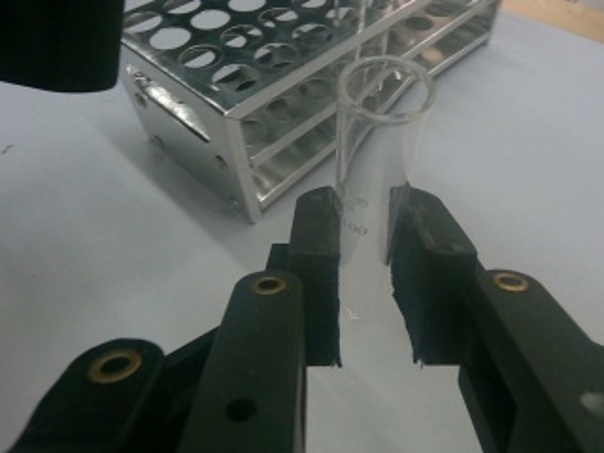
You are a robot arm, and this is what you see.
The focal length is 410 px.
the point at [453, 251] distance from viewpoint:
7.4 cm
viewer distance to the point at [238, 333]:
6.3 cm
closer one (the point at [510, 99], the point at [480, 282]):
The point at [480, 282]
